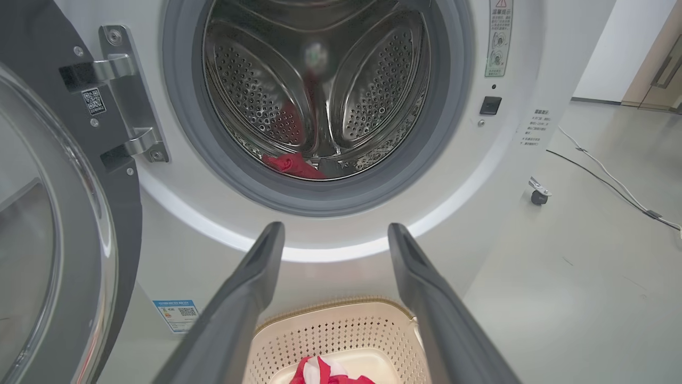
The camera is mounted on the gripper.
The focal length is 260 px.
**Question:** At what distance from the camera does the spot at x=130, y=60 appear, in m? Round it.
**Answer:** That's 0.24 m.

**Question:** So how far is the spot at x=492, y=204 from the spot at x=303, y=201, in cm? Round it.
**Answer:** My estimate is 29 cm.

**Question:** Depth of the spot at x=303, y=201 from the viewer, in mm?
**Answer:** 382 mm.

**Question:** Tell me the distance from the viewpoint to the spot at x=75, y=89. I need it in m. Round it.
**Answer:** Depth: 0.19 m.

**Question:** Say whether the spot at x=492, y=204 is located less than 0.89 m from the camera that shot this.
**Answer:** yep

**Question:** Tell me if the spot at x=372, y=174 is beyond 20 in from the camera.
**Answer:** nope

